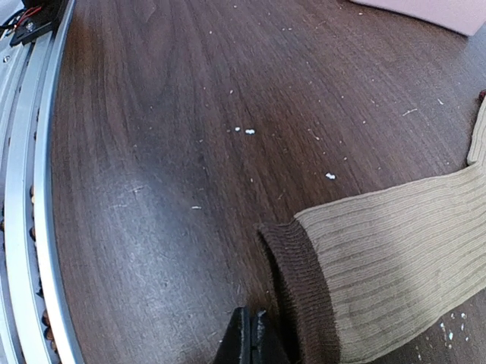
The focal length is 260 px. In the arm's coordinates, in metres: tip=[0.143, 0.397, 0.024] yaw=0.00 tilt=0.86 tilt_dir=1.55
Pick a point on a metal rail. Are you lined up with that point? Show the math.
Metal rail: pixel (30, 190)
Going straight down, the gripper lands at: (249, 315)
Error right in the image ≈ -0.139 m
Error up in the image ≈ 0.060 m
Image right, in the arm's axes = (cos(yaw), sin(yaw)) = (cos(0.00), sin(0.00)) = (1.000, 0.000)
Image up, in the arm's axes = (-sin(yaw), cos(yaw)) = (0.000, 1.000)
Move = error right × image right + error up × image up = -0.139 × (1.000, 0.000) + 0.060 × (0.000, 1.000) = (-0.139, 0.060) m
New position = tip + move = (0.143, 0.397) + (-0.139, 0.060) = (0.004, 0.457) m
Distance to move = √((-0.139)² + 0.060²) = 0.151 m
Lined up (within 0.02 m)? 0.151 ≥ 0.02, so no
